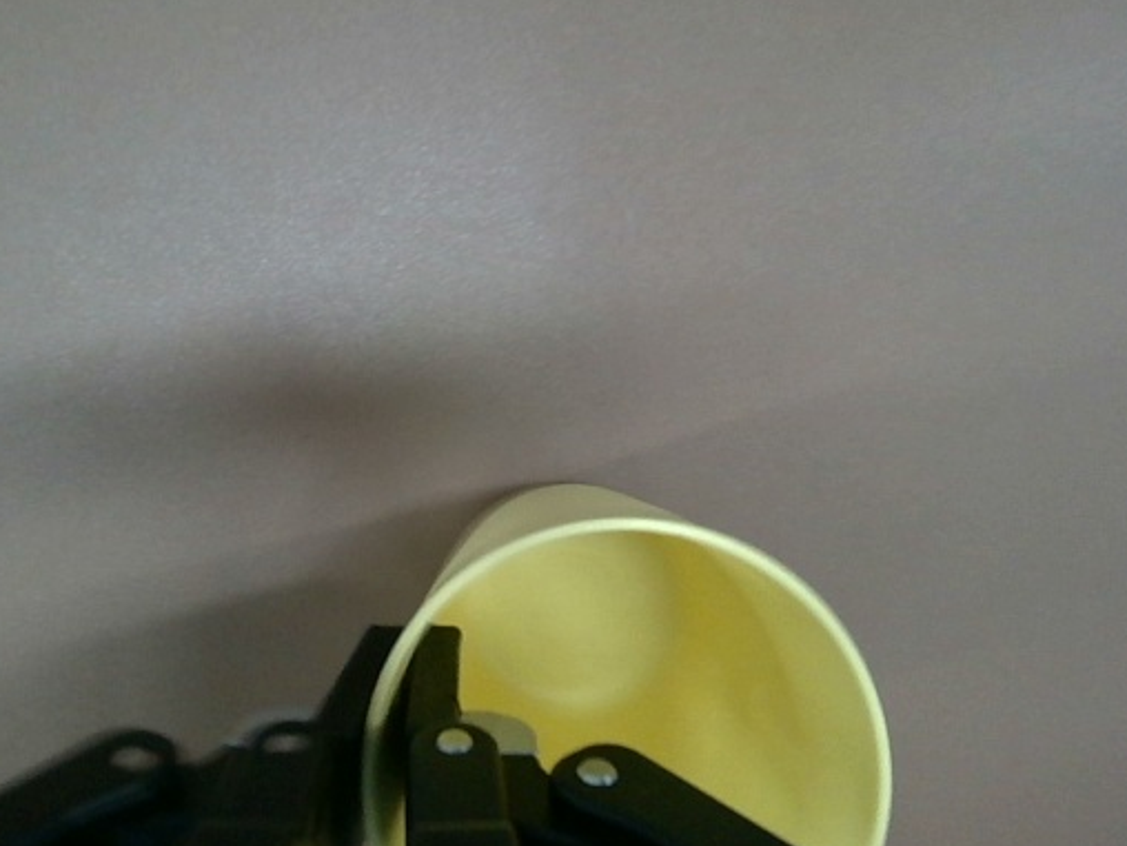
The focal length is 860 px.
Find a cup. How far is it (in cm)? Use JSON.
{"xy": [624, 625], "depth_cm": 21.1}
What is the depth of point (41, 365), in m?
0.190
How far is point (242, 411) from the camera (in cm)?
19.8
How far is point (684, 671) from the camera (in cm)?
19.9
